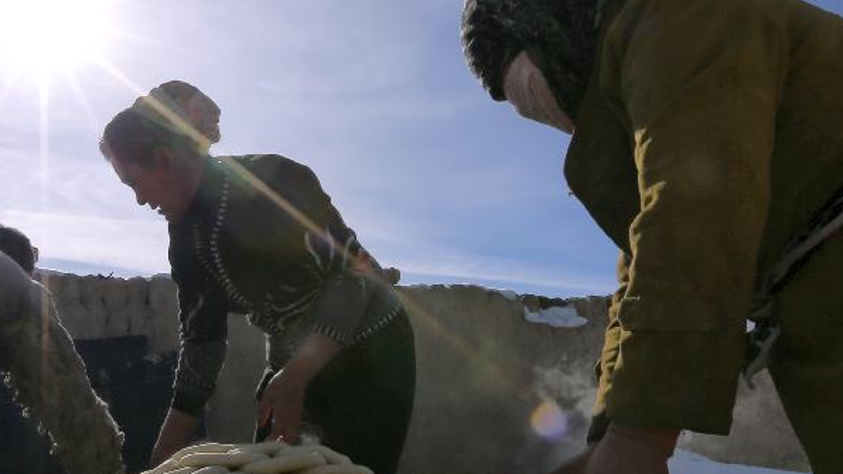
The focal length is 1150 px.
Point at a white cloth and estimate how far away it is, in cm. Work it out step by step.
Location: (533, 95)
Endpoints: (509, 64), (566, 133)
Apparent size = √((566 − 509)² + (133 − 64)²) = 89 px
Physical size ≈ 11.7 cm
Distance from the camera = focal length × physical size ÷ apparent size = 1150 × 11.7 ÷ 89 = 151.2 cm
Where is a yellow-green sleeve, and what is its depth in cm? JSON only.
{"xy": [693, 205], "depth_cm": 122.8}
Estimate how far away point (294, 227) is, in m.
2.334
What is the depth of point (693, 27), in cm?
129.7
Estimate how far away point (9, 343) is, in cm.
280.6
